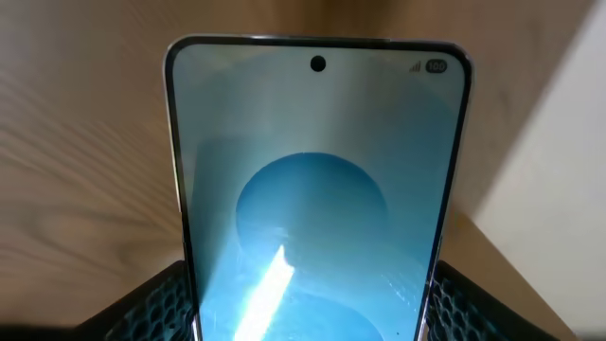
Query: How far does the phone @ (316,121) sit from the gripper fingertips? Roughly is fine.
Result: about 5 cm
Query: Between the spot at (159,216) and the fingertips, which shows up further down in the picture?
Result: the fingertips
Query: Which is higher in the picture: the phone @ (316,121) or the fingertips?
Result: the phone @ (316,121)
